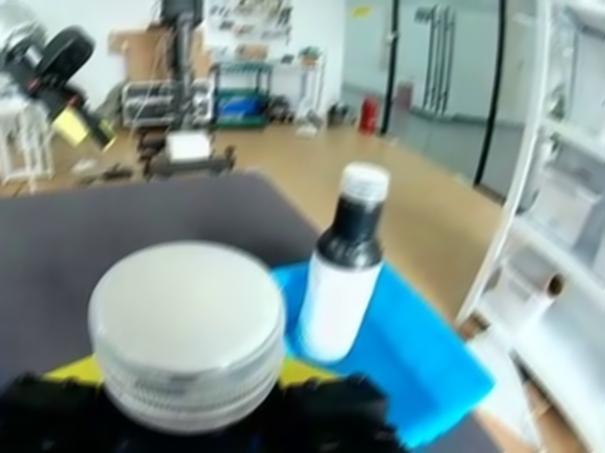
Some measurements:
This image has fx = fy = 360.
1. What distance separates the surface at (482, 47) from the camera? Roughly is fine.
2.9 m.
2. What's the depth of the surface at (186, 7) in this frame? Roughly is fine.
2.0 m.
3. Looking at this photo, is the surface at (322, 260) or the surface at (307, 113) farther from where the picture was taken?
The surface at (307, 113).
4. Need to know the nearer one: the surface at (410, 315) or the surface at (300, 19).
The surface at (410, 315).
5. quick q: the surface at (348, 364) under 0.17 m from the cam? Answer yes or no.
No.
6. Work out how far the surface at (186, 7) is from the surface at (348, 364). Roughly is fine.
2.5 m.
